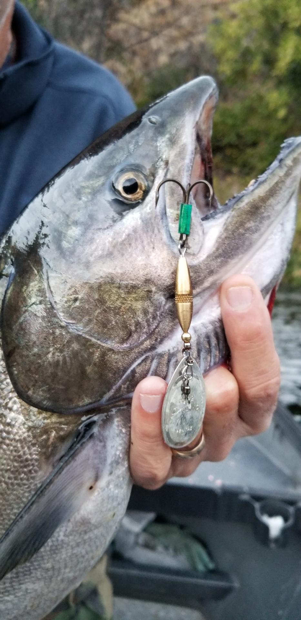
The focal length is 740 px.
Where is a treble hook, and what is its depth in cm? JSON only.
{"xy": [185, 191], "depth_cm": 32.4}
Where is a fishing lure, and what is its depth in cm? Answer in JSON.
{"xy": [187, 369], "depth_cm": 33.2}
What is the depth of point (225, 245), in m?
0.334
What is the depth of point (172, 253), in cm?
32.8
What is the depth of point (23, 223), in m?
0.344
